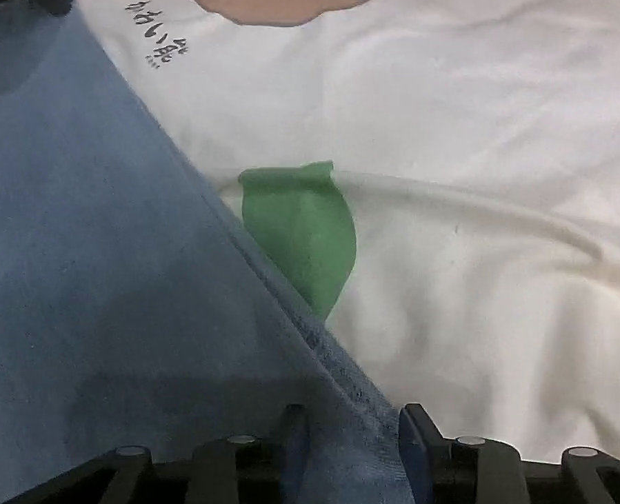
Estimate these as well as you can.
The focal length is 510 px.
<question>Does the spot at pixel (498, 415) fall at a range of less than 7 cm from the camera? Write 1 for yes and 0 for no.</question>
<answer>0</answer>
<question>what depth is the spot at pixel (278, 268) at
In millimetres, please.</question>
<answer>approximately 196 mm</answer>
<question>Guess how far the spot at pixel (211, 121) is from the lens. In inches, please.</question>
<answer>approximately 9.8 in</answer>
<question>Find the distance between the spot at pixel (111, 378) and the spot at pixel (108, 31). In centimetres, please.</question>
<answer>approximately 26.2 cm</answer>
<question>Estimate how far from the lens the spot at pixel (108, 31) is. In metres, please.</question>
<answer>approximately 0.322 m</answer>
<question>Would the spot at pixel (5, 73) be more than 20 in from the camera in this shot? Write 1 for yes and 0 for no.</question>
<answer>0</answer>
